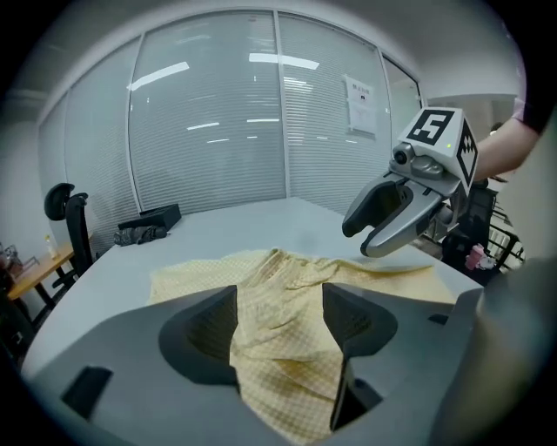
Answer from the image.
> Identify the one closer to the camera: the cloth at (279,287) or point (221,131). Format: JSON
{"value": "cloth at (279,287)"}
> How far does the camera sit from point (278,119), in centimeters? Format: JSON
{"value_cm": 70.5}
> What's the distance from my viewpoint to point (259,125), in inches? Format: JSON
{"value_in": 27.5}
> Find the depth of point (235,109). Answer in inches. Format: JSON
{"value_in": 24.7}
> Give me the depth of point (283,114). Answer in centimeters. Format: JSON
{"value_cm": 69.5}
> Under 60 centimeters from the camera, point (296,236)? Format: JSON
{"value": true}
